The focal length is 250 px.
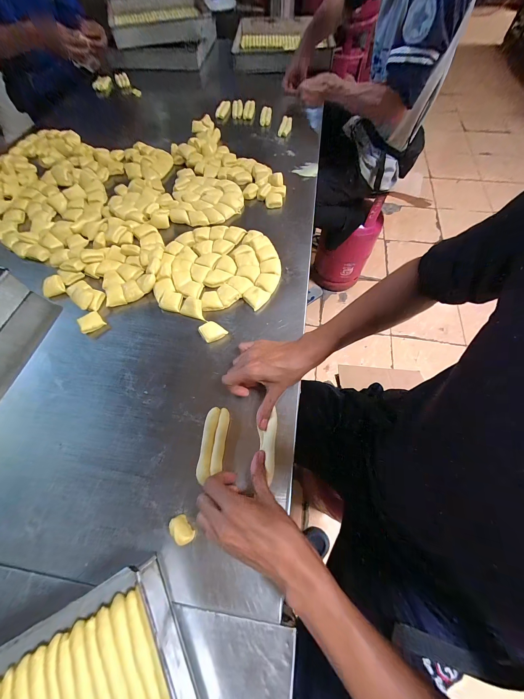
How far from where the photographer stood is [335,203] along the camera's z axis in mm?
1036

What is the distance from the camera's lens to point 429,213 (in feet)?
6.082

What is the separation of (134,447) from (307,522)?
951 mm

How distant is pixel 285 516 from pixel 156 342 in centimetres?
34.9

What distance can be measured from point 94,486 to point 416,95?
3.923ft

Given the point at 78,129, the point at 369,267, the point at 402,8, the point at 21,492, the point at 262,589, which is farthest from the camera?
the point at 369,267

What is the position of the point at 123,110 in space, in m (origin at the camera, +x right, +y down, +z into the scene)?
(-0.583, -1.005, 1.041)

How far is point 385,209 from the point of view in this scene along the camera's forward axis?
196.2cm

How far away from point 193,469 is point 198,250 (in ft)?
1.446

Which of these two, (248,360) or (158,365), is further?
(158,365)

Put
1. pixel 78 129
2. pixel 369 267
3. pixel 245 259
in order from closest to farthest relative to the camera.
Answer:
pixel 245 259 → pixel 78 129 → pixel 369 267

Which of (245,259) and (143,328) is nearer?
(143,328)

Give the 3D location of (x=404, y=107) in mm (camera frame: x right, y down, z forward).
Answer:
(421, -713, 730)

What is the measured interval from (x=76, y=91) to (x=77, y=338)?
1234 millimetres

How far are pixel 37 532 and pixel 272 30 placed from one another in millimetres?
1925

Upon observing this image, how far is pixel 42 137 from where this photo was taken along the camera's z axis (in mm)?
782

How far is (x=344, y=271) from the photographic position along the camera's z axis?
1414 millimetres

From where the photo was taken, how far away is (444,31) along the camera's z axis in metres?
0.603

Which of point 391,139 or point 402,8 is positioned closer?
point 402,8

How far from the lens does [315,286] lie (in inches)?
61.02

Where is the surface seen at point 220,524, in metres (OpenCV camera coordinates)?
(-0.047, 0.198, 0.280)

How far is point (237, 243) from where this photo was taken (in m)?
0.567

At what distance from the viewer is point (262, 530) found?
0.893 ft
